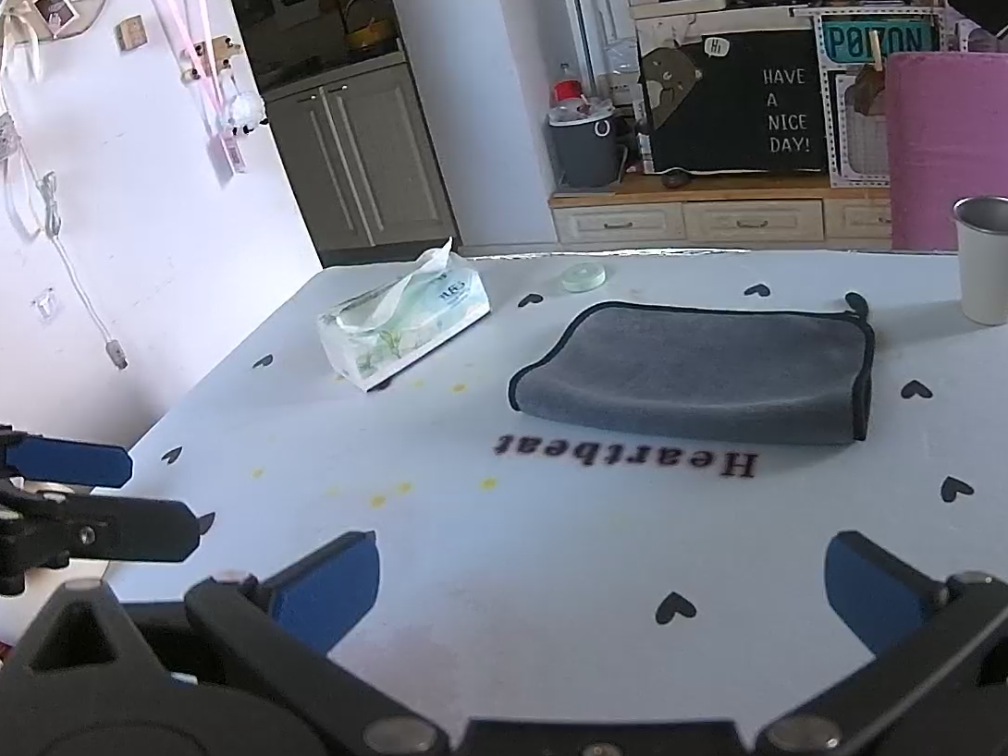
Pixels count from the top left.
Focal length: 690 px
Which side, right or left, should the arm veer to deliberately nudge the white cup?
right
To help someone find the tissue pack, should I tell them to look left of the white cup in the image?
yes
